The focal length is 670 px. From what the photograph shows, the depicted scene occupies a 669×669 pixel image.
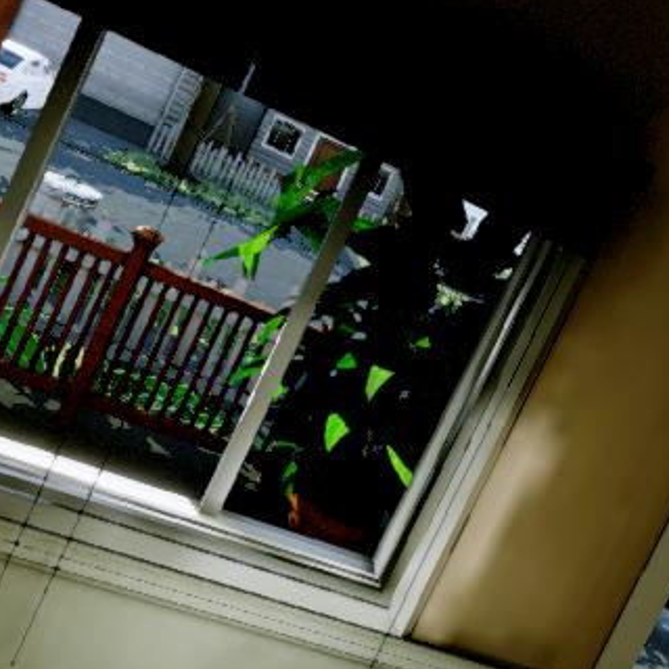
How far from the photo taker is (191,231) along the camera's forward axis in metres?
12.6

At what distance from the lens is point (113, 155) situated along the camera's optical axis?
54.2 ft

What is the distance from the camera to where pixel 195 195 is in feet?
53.6

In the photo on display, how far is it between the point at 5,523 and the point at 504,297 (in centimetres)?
138

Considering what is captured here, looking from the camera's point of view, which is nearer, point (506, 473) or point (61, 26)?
point (506, 473)

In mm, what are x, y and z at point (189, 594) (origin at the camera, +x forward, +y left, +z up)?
(1942, 362, -654)

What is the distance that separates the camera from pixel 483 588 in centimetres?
204

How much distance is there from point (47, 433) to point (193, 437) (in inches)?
27.5

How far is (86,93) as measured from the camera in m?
21.0

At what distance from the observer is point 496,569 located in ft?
6.64

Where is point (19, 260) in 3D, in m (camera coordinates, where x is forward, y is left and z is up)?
(3.51, 1.54, 0.40)

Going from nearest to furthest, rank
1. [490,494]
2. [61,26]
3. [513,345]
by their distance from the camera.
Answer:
[513,345], [490,494], [61,26]

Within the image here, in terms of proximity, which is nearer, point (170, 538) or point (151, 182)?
point (170, 538)

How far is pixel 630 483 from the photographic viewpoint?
1977 mm

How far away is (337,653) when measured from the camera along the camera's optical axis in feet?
6.65

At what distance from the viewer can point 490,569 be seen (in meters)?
2.02

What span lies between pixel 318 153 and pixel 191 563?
85.6 feet

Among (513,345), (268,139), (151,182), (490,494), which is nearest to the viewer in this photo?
(513,345)

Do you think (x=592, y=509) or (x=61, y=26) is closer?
(x=592, y=509)

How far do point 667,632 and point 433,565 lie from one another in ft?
10.8

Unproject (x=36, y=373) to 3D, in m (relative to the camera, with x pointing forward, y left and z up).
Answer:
(3.71, 1.50, -0.15)

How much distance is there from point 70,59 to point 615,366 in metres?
1.63

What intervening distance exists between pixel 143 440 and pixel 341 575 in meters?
2.18
